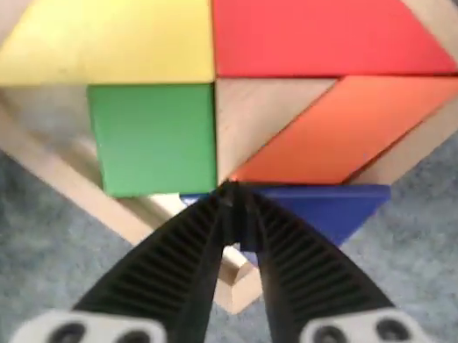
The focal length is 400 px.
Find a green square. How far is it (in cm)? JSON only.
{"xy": [152, 137], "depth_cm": 12.1}
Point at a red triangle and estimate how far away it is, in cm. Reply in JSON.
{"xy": [309, 1], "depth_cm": 10.5}
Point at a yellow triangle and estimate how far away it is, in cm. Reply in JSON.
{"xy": [134, 19], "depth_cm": 10.8}
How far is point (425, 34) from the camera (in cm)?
10.8
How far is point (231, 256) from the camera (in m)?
0.142
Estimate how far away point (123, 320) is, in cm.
7.2
